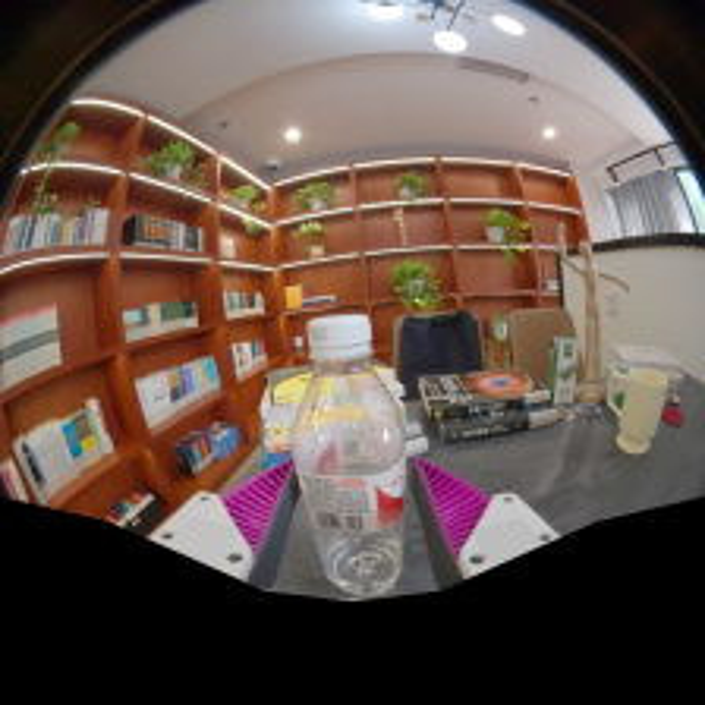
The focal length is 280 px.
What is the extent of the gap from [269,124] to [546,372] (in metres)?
2.446

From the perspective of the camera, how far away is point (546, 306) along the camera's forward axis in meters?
2.095

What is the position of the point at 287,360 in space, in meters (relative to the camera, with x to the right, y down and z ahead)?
(-0.637, 0.084, 2.625)

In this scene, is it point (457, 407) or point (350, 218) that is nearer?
point (457, 407)

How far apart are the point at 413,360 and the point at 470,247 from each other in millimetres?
1607

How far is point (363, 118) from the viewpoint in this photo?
5.092ft

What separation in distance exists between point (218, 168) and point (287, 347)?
1.768 m

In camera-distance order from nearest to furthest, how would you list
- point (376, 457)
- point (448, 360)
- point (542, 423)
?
point (376, 457) → point (542, 423) → point (448, 360)

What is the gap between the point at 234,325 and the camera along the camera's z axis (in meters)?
2.152

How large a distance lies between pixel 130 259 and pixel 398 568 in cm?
156.8

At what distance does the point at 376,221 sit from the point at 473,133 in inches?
51.22

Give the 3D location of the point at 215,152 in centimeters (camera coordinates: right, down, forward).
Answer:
(-103.5, -149.1, 143.9)

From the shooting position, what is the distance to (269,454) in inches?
13.45

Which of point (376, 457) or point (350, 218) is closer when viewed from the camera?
point (376, 457)

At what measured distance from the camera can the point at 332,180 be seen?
7.515ft

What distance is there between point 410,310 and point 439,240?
712mm

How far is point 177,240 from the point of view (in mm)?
1323

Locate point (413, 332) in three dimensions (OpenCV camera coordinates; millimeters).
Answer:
(238, -78, 1070)

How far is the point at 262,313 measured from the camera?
246.6 centimetres

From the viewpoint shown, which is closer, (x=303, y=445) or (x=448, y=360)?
(x=303, y=445)

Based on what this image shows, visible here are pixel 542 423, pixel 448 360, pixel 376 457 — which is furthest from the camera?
pixel 448 360

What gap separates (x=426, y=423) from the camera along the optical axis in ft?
1.557

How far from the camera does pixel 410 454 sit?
37.2cm
